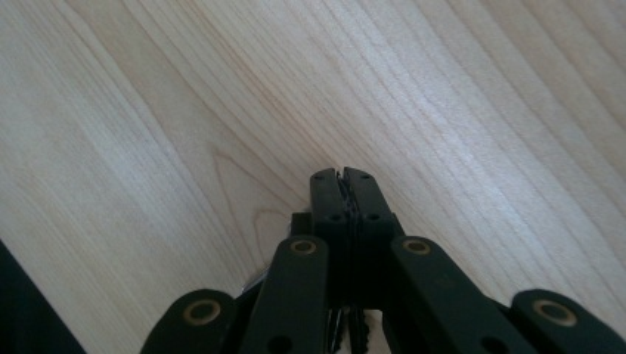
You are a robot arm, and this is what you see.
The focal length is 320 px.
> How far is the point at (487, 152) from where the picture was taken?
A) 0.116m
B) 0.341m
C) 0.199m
A
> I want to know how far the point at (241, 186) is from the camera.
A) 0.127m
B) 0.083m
A
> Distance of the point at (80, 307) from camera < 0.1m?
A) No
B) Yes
A
